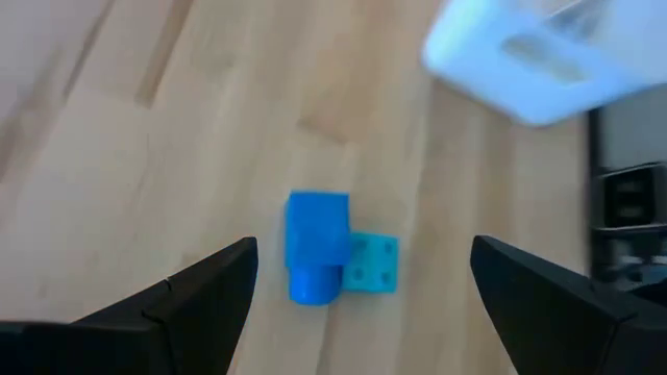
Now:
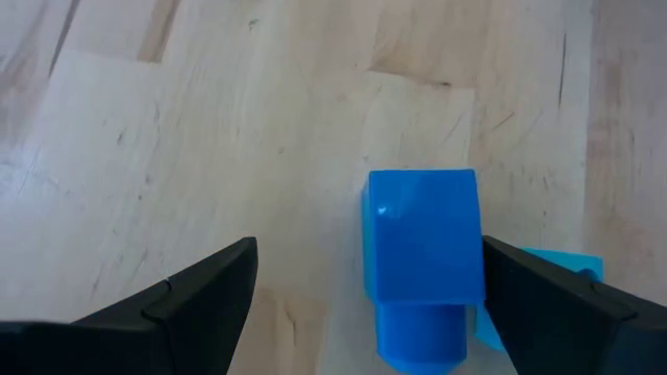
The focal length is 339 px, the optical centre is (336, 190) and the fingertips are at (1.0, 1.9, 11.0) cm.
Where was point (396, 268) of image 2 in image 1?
[303, 246]
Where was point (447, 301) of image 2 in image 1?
[330, 263]
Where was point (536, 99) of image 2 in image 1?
[393, 155]
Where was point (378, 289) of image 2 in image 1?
[293, 258]
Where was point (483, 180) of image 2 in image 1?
[358, 198]
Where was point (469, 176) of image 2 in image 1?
[344, 199]
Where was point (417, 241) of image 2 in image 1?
[315, 232]
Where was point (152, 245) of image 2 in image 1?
[142, 229]
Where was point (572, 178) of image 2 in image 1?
[409, 202]
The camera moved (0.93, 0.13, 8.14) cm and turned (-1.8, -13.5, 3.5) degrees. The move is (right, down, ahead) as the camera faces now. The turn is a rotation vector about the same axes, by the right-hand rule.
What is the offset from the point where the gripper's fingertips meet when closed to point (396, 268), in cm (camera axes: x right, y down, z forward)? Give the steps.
In image 1: (303, 246)
Lens distortion: small
Without the rotation = (303, 246) rotated by (1.8, 13.5, -3.5) degrees = (386, 235)
Shift in y = 235 - 268 = -33 px
Pixels from centre = 235 - 190 = 45 px
Depth = (focal length * move down - pixels from centre * move ahead) / shift = (339 * 0.13 - 45 * 8.14) / (-33) = (44.07 - 366.3) / (-33) = -322.23 / (-33) = 9.8 cm
Right of the camera = (x - centre x) * depth / focal length = (396 - 336) * 9.8 / 339 = 1.7 cm
Down from the camera = (y - centre y) * depth / focal length = (268 - 190) * 9.8 / 339 = 2.3 cm
Offset = (right, down, depth) - fingertips = (1.7, 2.3, 9.8) - (1.0, 1.9, 11.0) = (0.7, 0.4, -1.2) cm
Between the fingers? yes
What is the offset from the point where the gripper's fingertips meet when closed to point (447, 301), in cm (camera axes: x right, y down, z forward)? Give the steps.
In image 1: (330, 263)
Lens distortion: small
Without the rotation = (330, 263) rotated by (1.8, 13.5, -3.5) degrees = (415, 251)
Shift in y = 251 - 301 = -50 px
Pixels from centre = 251 - 190 = 61 px
Depth = (focal length * move down - pixels from centre * move ahead) / shift = (339 * 0.13 - 61 * 8.14) / (-50) = (44.07 - 496.54) / (-50) = -452.47 / (-50) = 9.0 cm
Right of the camera = (x - centre x) * depth / focal length = (447 - 336) * 9.0 / 339 = 2.9 cm
Down from the camera = (y - centre y) * depth / focal length = (301 - 190) * 9.0 / 339 = 2.9 cm
Offset = (right, down, depth) - fingertips = (2.9, 2.9, 9.0) - (1.0, 1.9, 11.0) = (1.9, 1.0, -2.0) cm
Between the fingers? yes
